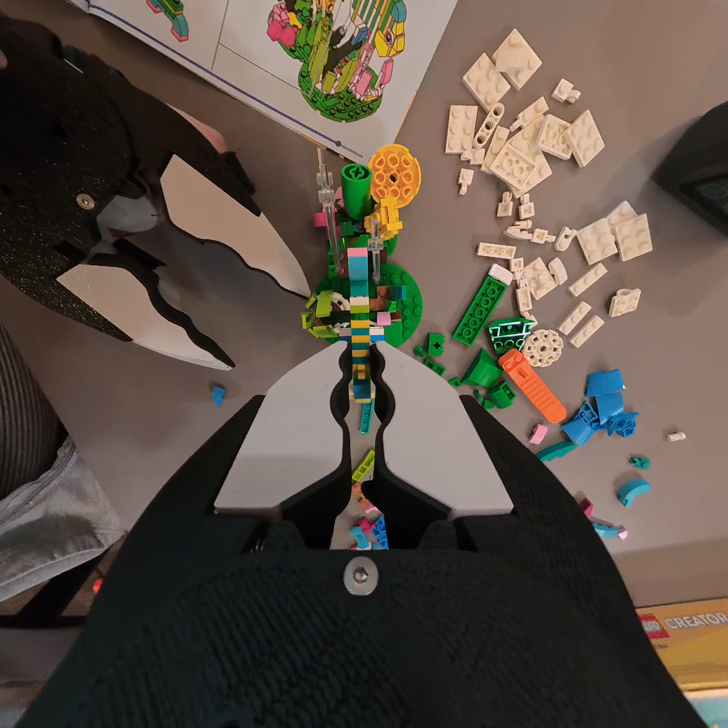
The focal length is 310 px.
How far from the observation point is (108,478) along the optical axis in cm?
28.5

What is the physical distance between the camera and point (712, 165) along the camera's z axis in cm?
15.6

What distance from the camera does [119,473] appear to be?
0.283 metres

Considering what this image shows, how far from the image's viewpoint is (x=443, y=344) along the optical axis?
0.756 feet

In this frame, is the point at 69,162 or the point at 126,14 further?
the point at 126,14

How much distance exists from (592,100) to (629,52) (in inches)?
1.05

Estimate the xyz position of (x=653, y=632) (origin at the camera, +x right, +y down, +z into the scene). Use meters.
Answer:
(0.260, 0.242, 0.275)

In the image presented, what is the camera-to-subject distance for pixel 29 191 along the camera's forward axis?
0.118 meters

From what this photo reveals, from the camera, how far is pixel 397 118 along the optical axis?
0.618 ft

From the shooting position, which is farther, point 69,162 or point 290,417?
point 69,162

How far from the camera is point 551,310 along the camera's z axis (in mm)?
218

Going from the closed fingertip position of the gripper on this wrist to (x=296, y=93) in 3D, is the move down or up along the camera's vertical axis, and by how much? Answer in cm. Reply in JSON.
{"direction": "up", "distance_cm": 15.8}

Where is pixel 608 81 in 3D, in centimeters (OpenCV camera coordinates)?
(14.2, -16.4, 17.7)

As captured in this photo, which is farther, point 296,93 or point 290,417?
point 296,93

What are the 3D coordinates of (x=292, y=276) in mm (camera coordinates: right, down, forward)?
(-42, -51, 178)

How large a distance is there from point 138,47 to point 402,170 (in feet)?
0.590

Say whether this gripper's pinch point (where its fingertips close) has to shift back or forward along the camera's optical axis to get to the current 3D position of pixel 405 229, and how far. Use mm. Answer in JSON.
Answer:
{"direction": "forward", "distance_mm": 63}

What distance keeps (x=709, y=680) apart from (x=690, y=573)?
0.075 m

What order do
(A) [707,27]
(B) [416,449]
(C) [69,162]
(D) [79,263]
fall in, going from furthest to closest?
(A) [707,27]
(D) [79,263]
(C) [69,162]
(B) [416,449]

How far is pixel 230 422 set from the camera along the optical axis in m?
0.085

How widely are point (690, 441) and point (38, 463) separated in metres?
0.565

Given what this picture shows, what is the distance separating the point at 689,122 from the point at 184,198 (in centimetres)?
28.6

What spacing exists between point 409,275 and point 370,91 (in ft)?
0.363

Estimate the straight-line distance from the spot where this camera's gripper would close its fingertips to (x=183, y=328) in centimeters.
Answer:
10.5

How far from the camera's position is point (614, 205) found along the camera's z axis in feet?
0.643

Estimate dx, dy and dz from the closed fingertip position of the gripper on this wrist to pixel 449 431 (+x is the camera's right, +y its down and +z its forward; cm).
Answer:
(2.3, 2.6, -6.2)

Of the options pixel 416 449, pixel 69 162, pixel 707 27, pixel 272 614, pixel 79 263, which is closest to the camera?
pixel 272 614
